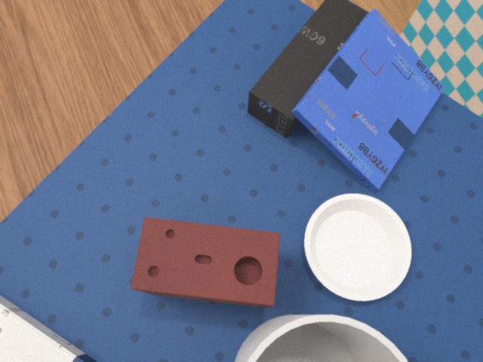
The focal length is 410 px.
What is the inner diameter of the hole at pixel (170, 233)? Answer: 0.5 cm
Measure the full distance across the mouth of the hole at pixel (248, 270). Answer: 1.6 cm
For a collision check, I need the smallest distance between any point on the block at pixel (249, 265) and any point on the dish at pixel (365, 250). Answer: 2.2 cm
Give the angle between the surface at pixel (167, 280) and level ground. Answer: 0 degrees
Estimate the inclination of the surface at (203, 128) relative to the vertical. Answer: 90 degrees
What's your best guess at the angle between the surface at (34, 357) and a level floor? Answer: 0 degrees
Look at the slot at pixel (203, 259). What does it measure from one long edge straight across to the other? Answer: 0.5 cm
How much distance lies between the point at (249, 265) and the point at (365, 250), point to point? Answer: 10.0 cm
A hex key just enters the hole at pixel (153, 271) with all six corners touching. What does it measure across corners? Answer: 0.6 cm
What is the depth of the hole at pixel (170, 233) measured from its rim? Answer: 0.4 cm
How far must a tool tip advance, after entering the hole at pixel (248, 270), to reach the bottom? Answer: 1.2 cm
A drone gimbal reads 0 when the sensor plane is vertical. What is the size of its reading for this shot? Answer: 72 degrees
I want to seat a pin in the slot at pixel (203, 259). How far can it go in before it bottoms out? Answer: 0.5 cm
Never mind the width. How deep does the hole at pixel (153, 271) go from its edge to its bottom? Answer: 0.4 cm
